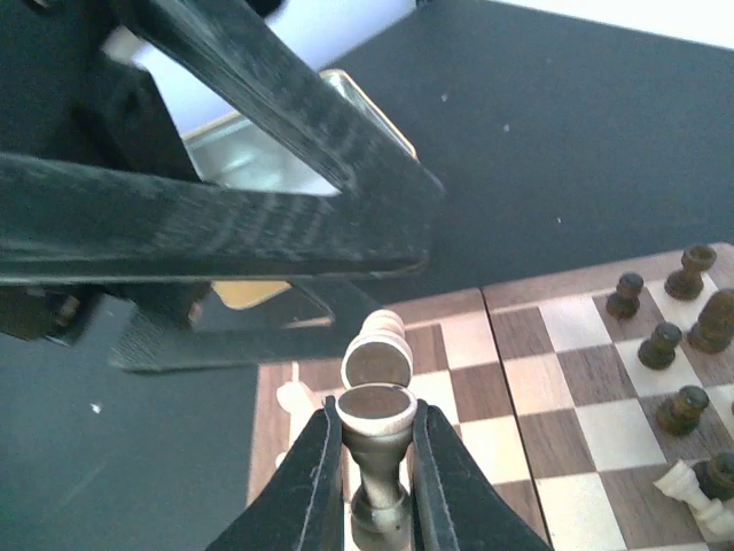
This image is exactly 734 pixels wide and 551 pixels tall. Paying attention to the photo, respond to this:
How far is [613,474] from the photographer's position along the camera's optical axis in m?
0.20

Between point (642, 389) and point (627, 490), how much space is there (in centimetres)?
5.0

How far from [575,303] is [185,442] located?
0.26 meters

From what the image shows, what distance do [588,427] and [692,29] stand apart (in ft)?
1.50

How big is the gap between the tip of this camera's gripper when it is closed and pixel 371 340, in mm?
20

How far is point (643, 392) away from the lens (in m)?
0.22

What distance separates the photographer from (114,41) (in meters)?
0.07

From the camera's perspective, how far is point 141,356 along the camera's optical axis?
130 millimetres

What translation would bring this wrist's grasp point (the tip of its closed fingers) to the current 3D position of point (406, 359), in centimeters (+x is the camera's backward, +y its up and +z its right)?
(-0.2, 1.5, 0.7)

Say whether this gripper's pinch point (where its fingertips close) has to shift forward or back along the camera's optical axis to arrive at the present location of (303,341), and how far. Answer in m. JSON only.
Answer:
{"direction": "forward", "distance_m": 0.038}

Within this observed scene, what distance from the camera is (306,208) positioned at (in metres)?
0.07

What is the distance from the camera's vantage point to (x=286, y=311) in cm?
33.6

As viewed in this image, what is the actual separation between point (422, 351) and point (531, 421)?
0.07 meters

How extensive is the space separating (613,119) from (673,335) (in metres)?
0.24

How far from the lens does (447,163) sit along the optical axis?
0.39 meters

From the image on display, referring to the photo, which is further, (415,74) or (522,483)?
(415,74)

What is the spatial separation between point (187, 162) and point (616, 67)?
436 millimetres

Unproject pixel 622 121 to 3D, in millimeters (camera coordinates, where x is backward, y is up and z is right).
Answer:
(-372, 130, 218)

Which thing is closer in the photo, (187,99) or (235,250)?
(235,250)

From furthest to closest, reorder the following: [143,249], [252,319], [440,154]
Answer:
[440,154] → [252,319] → [143,249]

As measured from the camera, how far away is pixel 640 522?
0.18 m

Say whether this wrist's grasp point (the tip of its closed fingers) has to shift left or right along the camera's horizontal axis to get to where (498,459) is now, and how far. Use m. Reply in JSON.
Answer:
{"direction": "right", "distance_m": 0.062}

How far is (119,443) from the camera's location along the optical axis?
11.82 inches

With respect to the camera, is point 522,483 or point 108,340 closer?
point 522,483

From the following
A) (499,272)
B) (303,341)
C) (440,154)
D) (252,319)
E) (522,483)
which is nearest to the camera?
(303,341)

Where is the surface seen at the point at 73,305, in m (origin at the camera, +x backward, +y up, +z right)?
(-0.113, -0.007, -0.073)

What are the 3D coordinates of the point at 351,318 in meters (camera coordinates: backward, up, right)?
(-0.136, -0.013, -0.003)
